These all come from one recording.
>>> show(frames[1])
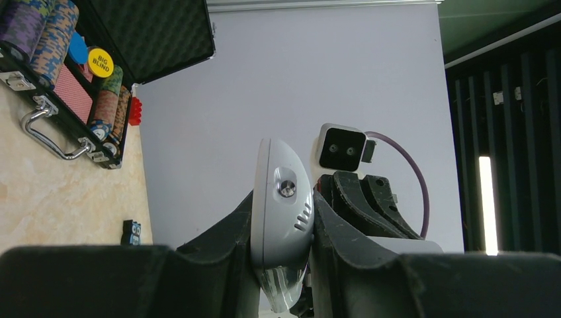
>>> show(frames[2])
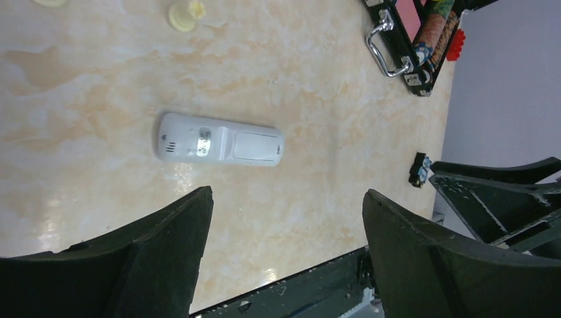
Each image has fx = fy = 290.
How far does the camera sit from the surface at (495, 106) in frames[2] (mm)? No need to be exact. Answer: 676 mm.
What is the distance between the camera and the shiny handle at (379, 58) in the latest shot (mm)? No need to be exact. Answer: 467 mm.
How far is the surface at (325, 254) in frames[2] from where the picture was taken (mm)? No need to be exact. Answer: 461 mm.
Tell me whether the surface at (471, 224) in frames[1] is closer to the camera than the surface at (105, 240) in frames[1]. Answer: Nope.
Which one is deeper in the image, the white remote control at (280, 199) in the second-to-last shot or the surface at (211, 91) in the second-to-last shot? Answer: The surface at (211, 91) in the second-to-last shot.
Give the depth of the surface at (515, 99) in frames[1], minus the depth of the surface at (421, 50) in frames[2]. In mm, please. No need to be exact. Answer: 1510 mm.
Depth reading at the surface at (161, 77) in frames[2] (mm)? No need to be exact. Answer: 257 mm.
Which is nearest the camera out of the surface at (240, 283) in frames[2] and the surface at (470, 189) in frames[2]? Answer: The surface at (470, 189) in frames[2].
